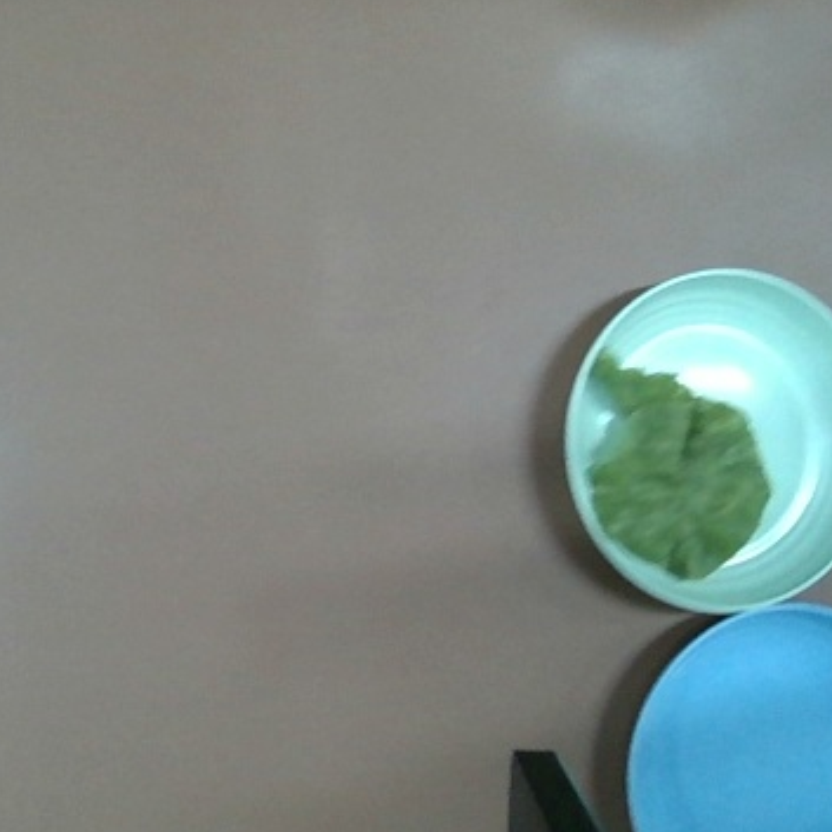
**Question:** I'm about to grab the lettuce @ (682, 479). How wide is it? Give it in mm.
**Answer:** Approximately 108 mm.

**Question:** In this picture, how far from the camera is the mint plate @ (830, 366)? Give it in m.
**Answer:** That's 0.544 m.

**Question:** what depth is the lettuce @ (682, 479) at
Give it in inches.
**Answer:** Roughly 21.0 in.

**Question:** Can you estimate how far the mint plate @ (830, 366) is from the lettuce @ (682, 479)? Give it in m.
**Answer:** 0.116 m or so.

